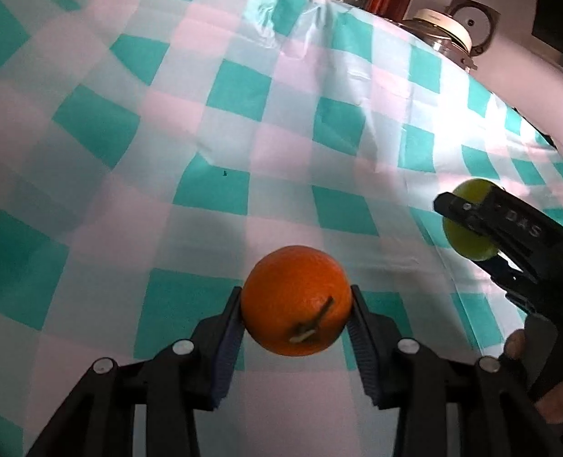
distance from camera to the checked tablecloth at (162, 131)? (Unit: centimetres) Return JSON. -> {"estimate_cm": 18.6}
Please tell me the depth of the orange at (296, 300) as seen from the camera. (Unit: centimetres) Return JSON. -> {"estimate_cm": 9.3}
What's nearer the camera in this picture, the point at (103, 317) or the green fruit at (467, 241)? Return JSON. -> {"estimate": "point at (103, 317)"}
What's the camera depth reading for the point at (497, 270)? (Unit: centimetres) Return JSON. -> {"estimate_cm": 17.9}
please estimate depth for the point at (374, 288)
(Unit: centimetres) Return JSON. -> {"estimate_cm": 18.2}
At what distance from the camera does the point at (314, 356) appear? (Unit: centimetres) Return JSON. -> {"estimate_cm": 13.6}
